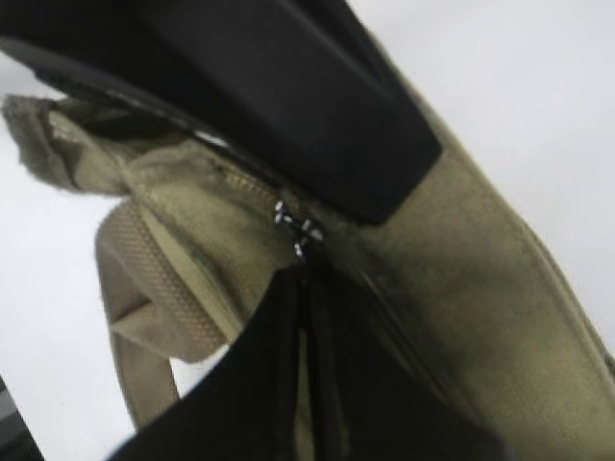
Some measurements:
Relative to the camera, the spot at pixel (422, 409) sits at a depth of 6.5 cm.
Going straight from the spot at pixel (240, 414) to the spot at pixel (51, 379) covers 30.4 cm.
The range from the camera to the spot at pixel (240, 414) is 6.4 cm.
